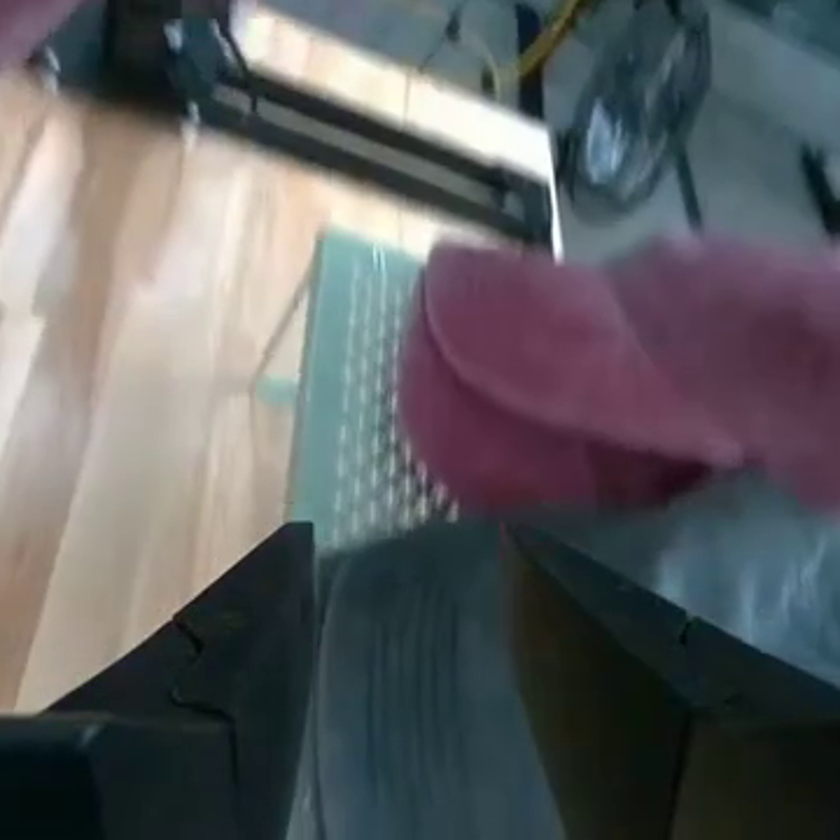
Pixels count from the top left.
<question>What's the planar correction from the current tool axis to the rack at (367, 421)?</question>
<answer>Go 2 millimetres to the left and 63 millimetres down.</answer>
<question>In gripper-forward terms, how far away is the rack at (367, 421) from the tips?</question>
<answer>Something like 220 millimetres.</answer>
